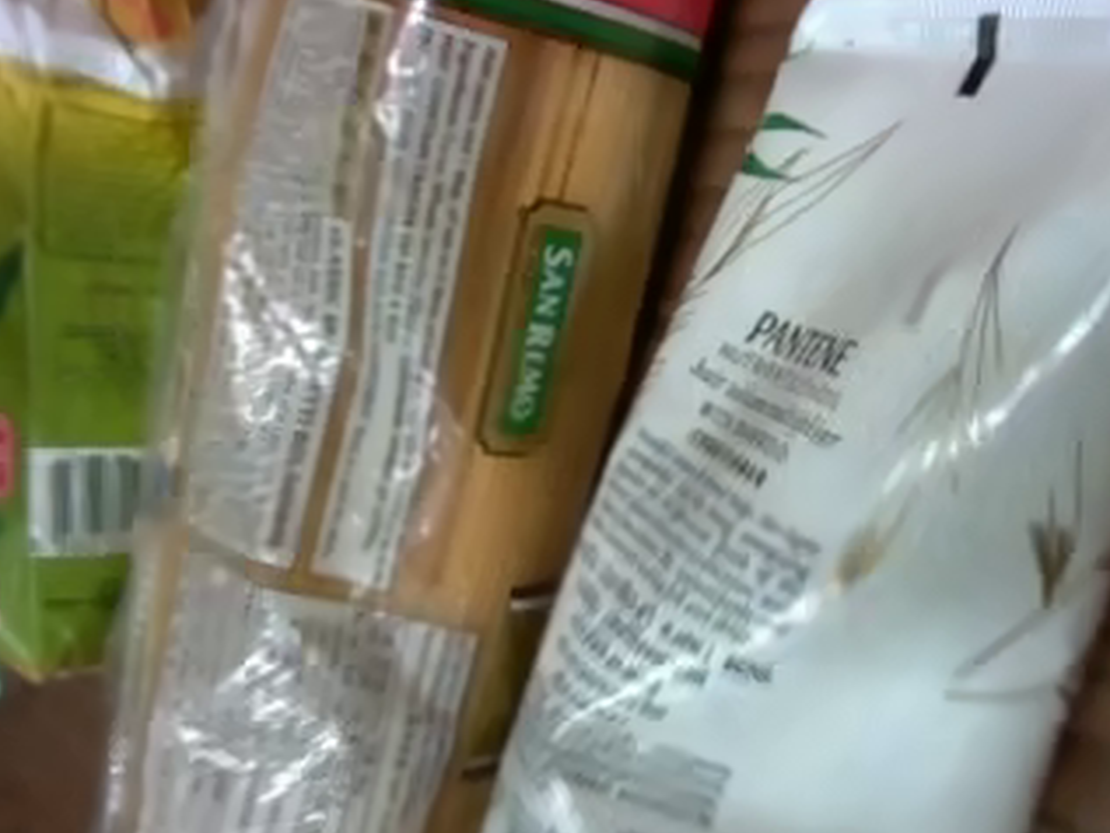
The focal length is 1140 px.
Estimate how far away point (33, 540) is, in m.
0.201
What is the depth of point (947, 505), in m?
0.113
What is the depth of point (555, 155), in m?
0.145
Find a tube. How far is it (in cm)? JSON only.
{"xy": [922, 512], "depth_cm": 11.4}
